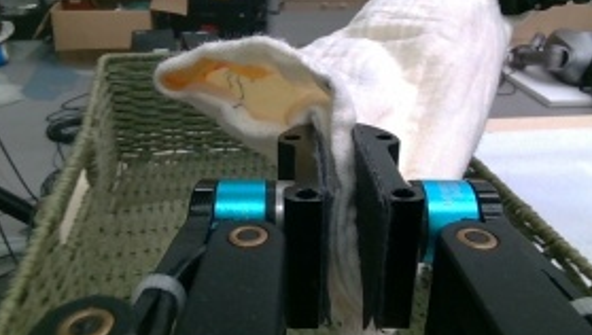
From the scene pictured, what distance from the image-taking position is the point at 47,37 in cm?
277.3

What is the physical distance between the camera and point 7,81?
2264 millimetres

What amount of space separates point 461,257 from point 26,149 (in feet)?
6.64

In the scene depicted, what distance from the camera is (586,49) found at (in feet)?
7.97

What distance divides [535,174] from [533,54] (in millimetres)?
2435

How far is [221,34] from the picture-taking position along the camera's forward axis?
2.91 m

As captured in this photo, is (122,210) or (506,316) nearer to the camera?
(506,316)

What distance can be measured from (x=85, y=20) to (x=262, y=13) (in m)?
1.05

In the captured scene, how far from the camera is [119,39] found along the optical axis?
2.44 m

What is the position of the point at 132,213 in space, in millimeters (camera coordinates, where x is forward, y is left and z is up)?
(413, 146, -41)

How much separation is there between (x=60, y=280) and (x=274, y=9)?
181.7cm

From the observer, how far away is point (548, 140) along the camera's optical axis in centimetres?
58.7

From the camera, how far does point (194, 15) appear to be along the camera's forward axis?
2.83 m

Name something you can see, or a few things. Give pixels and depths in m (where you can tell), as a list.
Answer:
- basket (147, 174): 0.462 m
- cloth (412, 68)

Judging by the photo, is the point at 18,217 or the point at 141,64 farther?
the point at 18,217

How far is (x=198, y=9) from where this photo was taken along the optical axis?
9.231 ft

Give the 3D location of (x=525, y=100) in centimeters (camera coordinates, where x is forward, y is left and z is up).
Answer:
(237.4, -118.2, 34.6)

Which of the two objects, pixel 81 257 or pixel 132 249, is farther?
pixel 132 249
